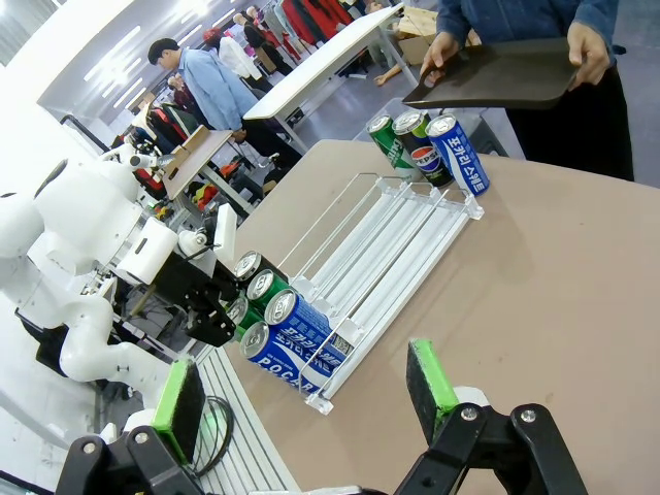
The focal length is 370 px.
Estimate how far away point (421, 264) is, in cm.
54.5
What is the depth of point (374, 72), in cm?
384.2
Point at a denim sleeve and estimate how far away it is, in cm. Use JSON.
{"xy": [452, 21], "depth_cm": 69.5}
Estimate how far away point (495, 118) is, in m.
2.062
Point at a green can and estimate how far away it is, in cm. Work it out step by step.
Position in the image: (382, 131)
Edges: (375, 117), (410, 181)
Size in pixels = sqrt((410 - 375)**2 + (181 - 117)**2) = 73 px
Real size ~ 13.5 cm
Depth = focal length * real size / size in pixels = 370 * 13.5 / 73 = 68.4 cm
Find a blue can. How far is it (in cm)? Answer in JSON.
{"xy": [446, 133], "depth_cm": 49.8}
